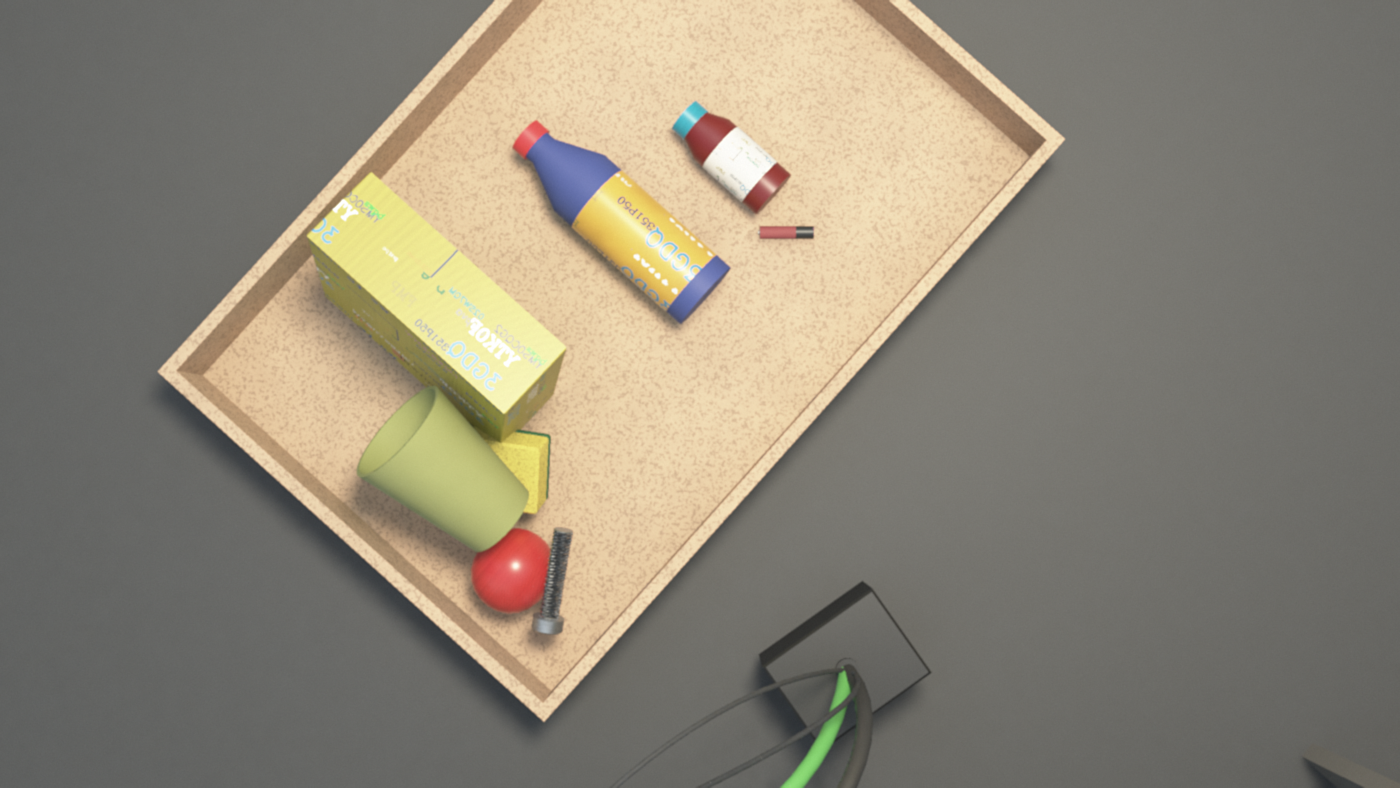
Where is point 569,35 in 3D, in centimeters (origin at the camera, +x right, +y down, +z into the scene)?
(-10.6, -29.2, 141.5)

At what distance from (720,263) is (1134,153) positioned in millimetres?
354

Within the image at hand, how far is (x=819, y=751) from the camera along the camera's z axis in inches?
47.24

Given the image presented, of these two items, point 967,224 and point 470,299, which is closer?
point 470,299

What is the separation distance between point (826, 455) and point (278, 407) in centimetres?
44.5

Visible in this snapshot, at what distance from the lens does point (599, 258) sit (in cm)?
140.8

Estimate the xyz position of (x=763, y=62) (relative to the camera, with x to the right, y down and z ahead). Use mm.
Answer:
(52, -270, 1413)

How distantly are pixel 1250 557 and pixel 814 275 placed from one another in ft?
1.375

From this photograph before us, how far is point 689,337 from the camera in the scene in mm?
1405

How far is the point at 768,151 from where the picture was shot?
1.411 m

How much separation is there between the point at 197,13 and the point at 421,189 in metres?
0.235

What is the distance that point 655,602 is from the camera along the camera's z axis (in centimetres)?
140.0

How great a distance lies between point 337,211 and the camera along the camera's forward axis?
4.038 ft

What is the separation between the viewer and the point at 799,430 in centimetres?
133.0

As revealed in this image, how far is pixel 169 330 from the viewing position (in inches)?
55.47

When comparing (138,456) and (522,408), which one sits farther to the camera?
(138,456)
